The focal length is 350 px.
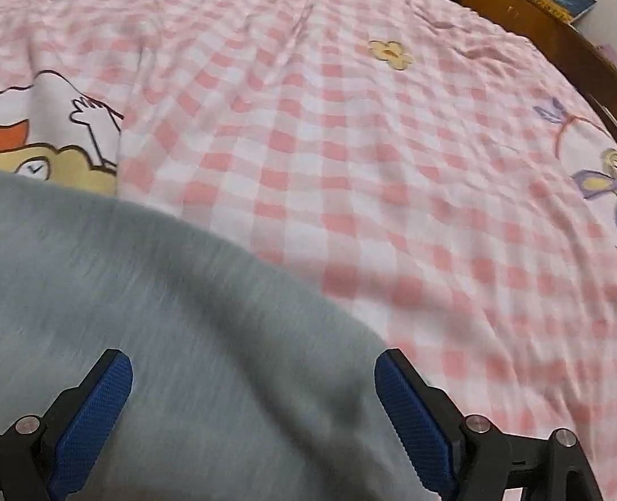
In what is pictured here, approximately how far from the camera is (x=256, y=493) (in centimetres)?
10.9

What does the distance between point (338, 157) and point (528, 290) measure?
0.17 m

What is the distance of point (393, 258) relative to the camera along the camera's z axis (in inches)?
7.14

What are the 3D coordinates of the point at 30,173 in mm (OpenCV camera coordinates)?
(-166, -50, 159)

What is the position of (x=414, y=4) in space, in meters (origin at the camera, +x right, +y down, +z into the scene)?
(0.184, -0.387, 0.436)

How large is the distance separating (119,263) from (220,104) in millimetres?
133

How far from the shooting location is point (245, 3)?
11.74 inches

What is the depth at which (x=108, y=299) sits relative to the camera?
134 millimetres

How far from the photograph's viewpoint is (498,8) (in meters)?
1.41

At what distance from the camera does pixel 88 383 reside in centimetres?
8.0

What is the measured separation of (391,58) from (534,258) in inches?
9.42

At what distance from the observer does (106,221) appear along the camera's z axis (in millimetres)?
139

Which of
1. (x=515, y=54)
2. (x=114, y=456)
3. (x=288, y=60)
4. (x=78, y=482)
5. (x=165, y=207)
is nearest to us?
(x=78, y=482)

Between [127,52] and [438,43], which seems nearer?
[127,52]

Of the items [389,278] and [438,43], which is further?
[438,43]

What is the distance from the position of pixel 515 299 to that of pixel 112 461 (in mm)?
245

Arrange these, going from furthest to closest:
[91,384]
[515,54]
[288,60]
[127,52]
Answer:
[515,54] > [288,60] > [127,52] > [91,384]

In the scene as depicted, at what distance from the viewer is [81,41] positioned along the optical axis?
20.1cm

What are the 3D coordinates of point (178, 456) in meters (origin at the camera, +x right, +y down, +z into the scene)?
(-0.047, 0.080, 0.110)

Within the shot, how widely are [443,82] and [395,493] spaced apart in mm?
379

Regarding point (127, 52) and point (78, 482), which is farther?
point (127, 52)

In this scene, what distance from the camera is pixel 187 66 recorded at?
215mm

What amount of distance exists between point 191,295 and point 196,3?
1.042ft
